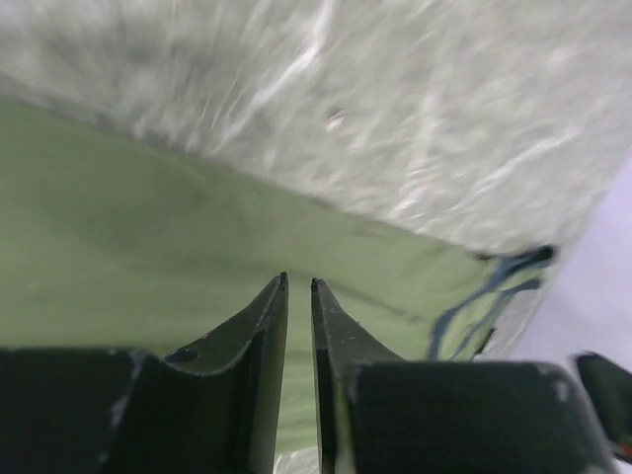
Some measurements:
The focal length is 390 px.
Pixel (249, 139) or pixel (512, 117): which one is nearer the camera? pixel (249, 139)
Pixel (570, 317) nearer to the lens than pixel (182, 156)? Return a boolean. false
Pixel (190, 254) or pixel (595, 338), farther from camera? pixel (595, 338)
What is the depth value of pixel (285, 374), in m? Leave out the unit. 0.315
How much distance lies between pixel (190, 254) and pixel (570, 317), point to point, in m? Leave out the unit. 0.687
